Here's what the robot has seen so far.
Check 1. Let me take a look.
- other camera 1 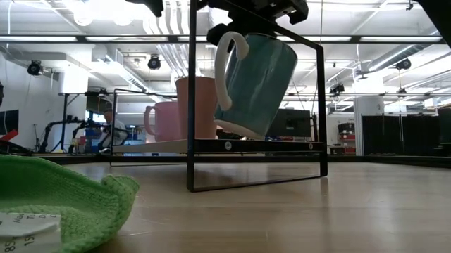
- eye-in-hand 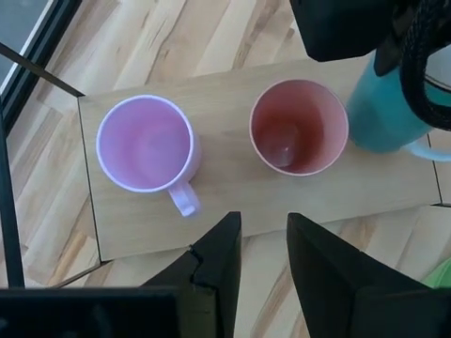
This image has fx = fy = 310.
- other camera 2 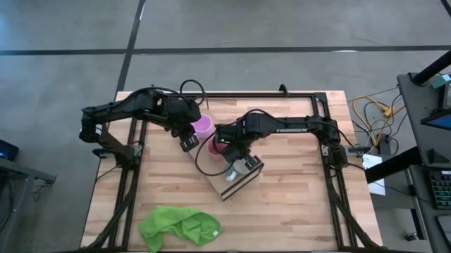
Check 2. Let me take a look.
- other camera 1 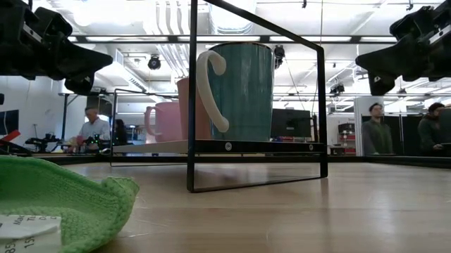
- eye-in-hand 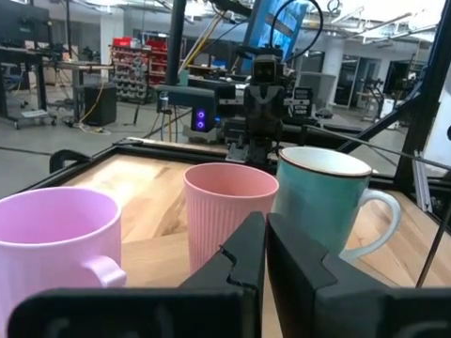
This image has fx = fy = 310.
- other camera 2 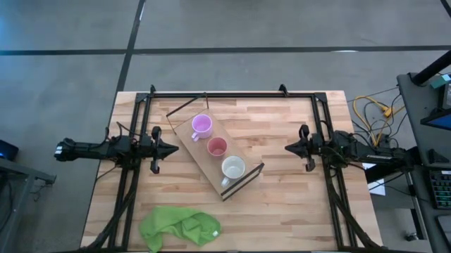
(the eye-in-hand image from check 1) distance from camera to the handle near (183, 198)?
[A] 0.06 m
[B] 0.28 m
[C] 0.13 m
B

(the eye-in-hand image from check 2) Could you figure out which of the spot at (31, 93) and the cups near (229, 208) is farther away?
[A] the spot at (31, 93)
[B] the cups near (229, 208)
A

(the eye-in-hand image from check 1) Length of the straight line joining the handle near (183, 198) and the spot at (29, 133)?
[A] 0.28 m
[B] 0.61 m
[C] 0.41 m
A

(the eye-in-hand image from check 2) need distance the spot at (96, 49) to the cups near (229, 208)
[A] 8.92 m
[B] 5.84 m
B

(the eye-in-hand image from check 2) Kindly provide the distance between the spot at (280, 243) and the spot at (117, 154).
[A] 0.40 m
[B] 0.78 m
B

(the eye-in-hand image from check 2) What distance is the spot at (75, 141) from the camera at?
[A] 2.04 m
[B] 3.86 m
B

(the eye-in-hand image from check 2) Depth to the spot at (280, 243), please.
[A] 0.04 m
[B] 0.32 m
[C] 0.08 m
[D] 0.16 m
C

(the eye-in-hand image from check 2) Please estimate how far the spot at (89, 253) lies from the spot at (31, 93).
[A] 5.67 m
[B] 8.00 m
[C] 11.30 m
A

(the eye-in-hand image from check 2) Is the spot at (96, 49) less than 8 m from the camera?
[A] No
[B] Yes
B

